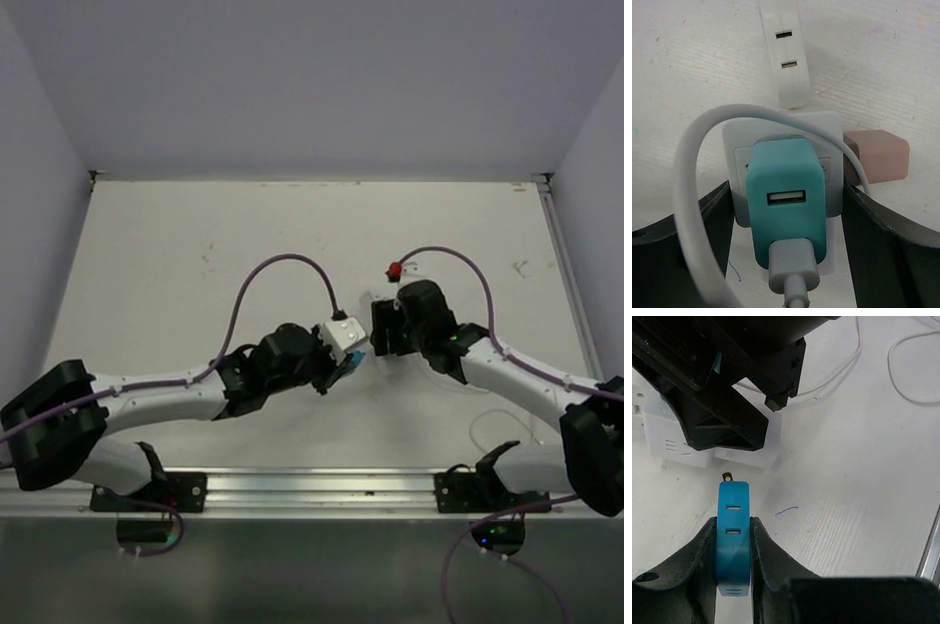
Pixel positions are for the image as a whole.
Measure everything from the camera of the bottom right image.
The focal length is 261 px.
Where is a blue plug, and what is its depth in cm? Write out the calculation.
Pixel: (733, 496)
Opposite edges: (732, 481), (732, 596)
Apparent size = 596 - 481 = 115 px
Real size: about 6.0 cm
Distance = focal length * real size / apparent size = 261 * 6.0 / 115 = 13.6 cm
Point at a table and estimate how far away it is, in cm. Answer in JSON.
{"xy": [853, 483], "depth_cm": 27.0}
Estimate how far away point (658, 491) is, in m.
0.27
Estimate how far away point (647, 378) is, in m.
0.13
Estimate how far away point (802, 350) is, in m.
0.17
